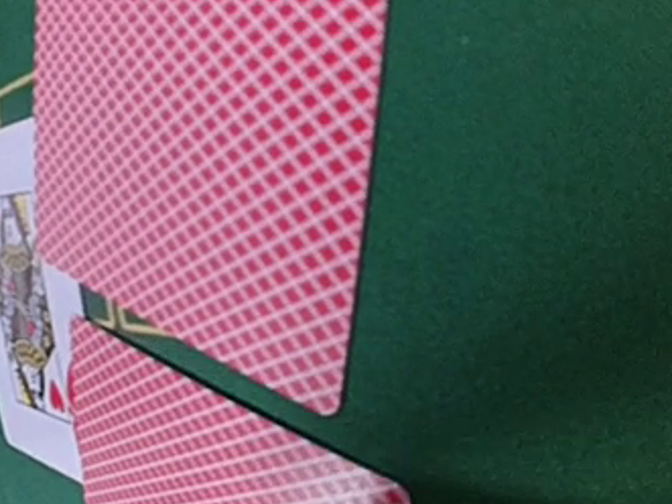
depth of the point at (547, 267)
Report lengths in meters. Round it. About 0.07 m from the camera.
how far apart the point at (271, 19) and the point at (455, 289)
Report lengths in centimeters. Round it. roughly 4 cm
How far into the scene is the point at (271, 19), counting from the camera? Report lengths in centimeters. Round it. 9 cm, roughly.
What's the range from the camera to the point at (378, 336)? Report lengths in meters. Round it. Roughly 0.09 m.
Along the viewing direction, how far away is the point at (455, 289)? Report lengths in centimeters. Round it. Depth: 8 cm.
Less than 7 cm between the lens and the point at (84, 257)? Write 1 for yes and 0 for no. 0
